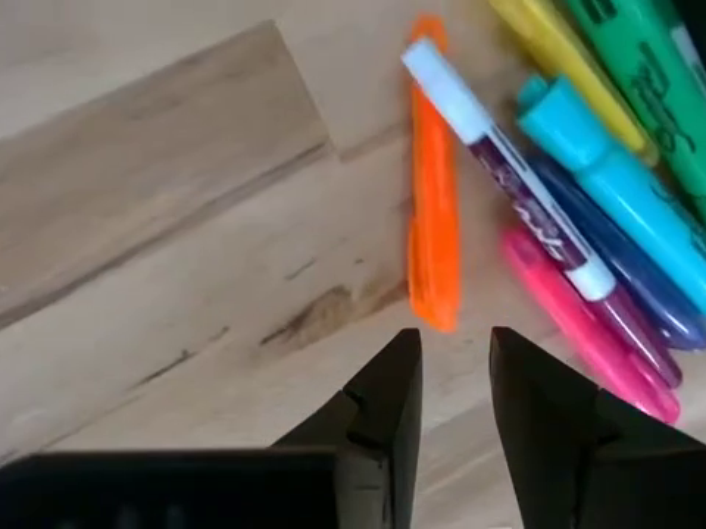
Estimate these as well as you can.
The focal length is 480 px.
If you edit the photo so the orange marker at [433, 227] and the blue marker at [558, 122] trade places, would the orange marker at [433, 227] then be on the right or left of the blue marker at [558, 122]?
right

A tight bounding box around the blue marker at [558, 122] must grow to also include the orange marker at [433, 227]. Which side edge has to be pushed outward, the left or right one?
left

